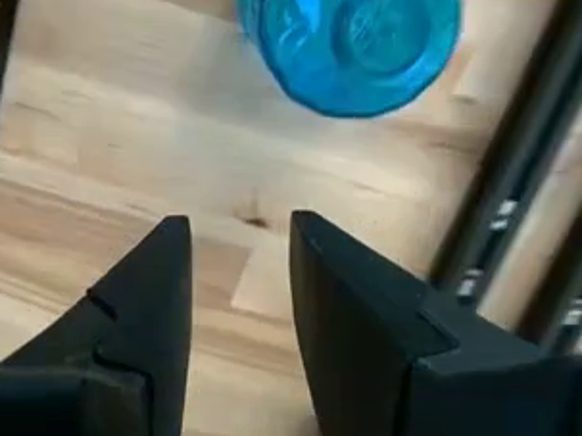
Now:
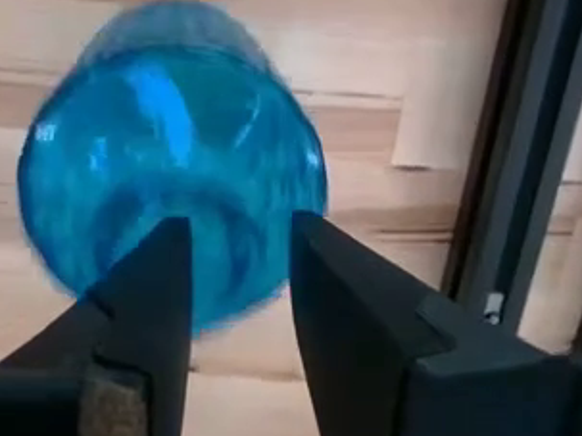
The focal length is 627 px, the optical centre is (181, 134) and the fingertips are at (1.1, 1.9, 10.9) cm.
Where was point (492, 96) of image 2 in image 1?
[536, 58]
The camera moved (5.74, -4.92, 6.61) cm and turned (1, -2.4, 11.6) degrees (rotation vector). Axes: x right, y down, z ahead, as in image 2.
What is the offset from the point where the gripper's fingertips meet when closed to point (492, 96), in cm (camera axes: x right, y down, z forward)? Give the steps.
Match in image 1: (536, 58)
Lens distortion: small
With the camera's turn undone = (536, 58) rotated by (-1, 2.4, -11.6) degrees = (548, -7)
Parallax in y = -7 - 96 = -103 px
Pixels from centre = -7 - 134 = -141 px
Depth = (focal length * move down - pixels from centre * move ahead) / parallax = (627 * (-4.92) - (-141) * 6.61) / (-103) = (-3084.84 - (-932.01)) / (-103) = -2152.83 / (-103) = 20.9 cm
Right of the camera = (x - centre x) * depth / focal length = (492 - 181) * 20.9 / 627 = 10.4 cm
Down from the camera = (y - centre y) * depth / focal length = (96 - 134) * 20.9 / 627 = -1.3 cm
From the fingertips = (right, down, depth) - fingertips = (10.4, -1.3, 20.9) - (1.1, 1.9, 10.9) = (9.3, -3.2, 10.0) cm
Would the fingertips close on that exact spot? no
